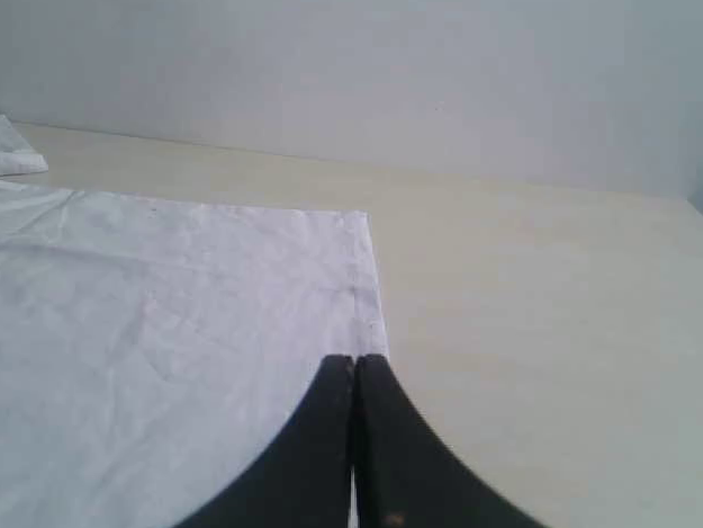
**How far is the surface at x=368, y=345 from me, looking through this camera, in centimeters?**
39.9

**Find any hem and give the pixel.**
x=368, y=282

